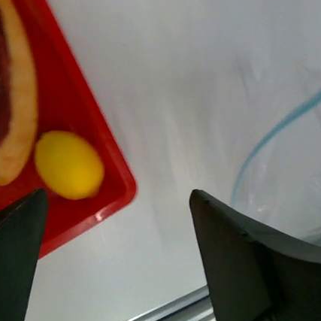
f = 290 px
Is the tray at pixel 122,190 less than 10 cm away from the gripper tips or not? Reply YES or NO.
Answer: NO.
